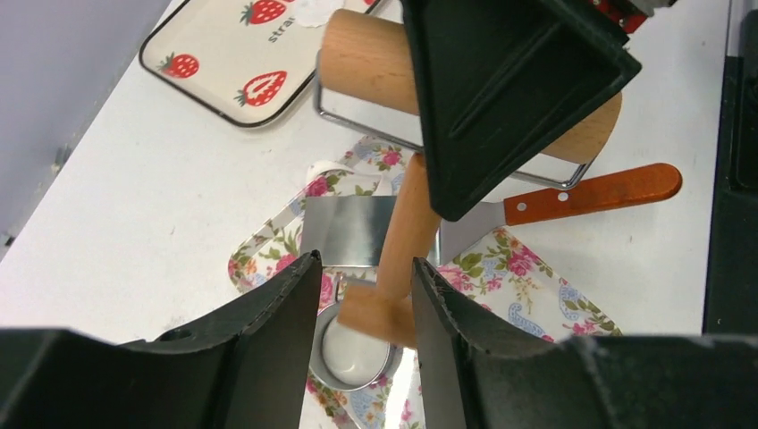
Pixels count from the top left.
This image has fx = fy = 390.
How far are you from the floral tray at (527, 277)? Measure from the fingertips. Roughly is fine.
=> 23 cm
